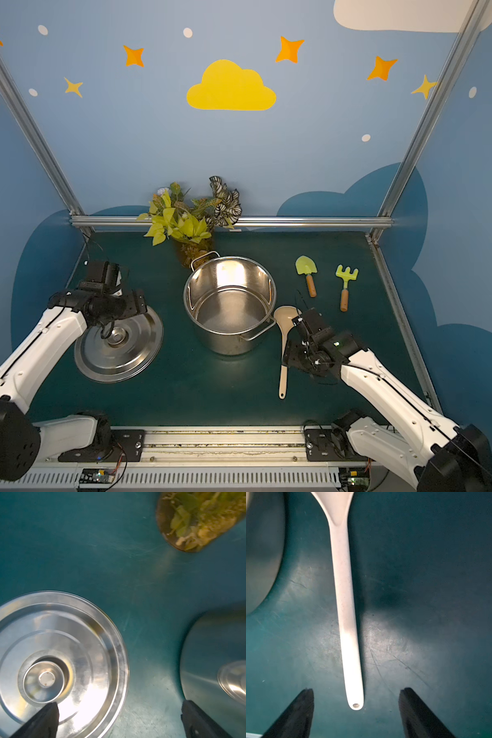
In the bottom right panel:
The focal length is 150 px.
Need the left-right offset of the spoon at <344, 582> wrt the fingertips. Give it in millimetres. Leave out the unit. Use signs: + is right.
-10
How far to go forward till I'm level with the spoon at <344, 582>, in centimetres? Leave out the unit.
8.1
